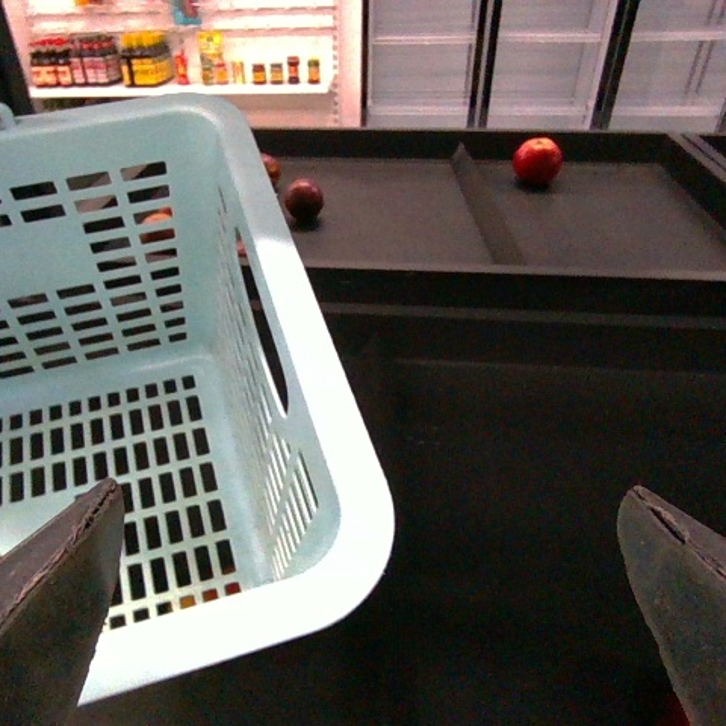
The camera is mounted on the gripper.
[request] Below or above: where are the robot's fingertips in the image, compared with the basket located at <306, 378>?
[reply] Below.
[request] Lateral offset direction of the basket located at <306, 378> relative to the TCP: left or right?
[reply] Left.
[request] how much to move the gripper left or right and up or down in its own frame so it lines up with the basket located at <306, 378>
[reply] Left 1.4 centimeters / down 4.9 centimeters.
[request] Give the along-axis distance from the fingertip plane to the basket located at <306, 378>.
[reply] 12.2 centimeters.
